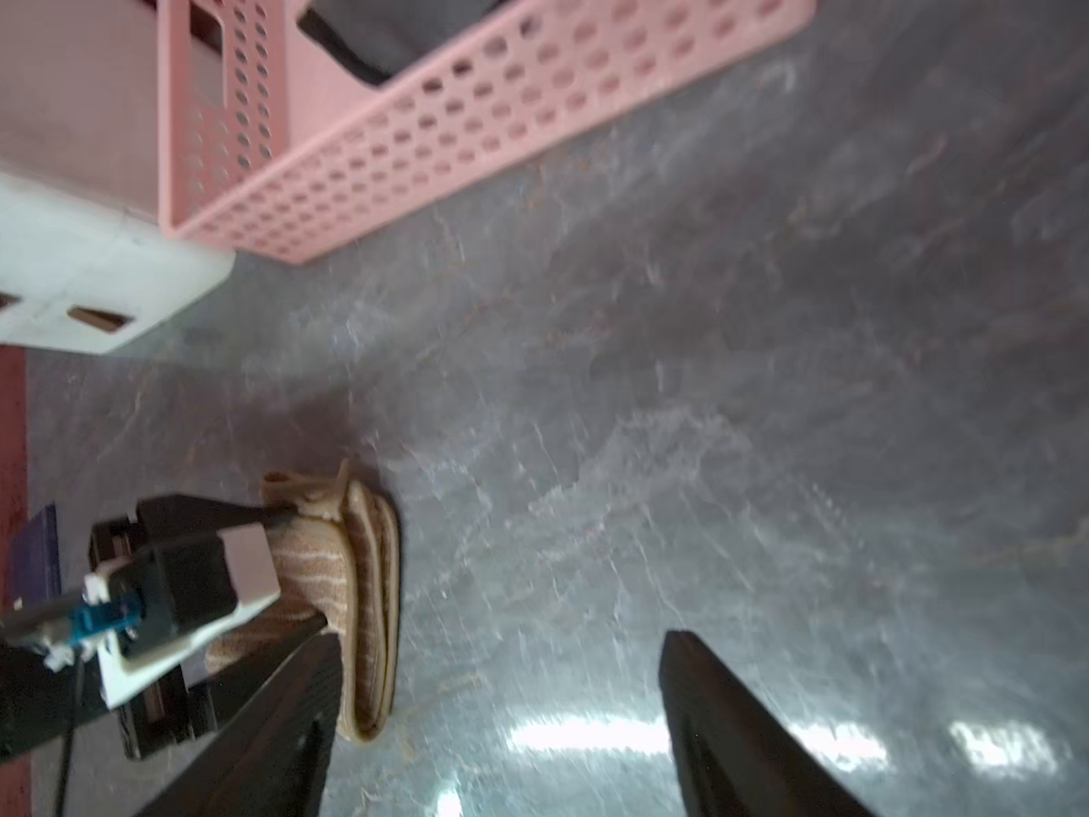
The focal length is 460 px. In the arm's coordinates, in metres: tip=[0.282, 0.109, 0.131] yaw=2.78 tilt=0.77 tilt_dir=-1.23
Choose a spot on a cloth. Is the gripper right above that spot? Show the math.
Cloth: pixel (336, 546)
Spot straight below the gripper: (646, 554)
Error right in the image ≈ -0.175 m
Error up in the image ≈ -0.012 m
Image right, in the arm's axes = (cos(yaw), sin(yaw)) = (cos(2.78), sin(2.78)) = (-0.935, 0.354)
Image up, in the arm's axes = (-sin(yaw), cos(yaw)) = (-0.354, -0.935)
Move = error right × image right + error up × image up = -0.175 × (-0.935, 0.354) + (-0.012) × (-0.354, -0.935) = (0.168, -0.051) m
Goal = tip + move = (0.282, 0.109) + (0.168, -0.051) = (0.450, 0.058) m
Distance to move = √(0.168² + (-0.051)²) = 0.176 m
Lined up (within 0.02 m)? 0.176 ≥ 0.02, so no
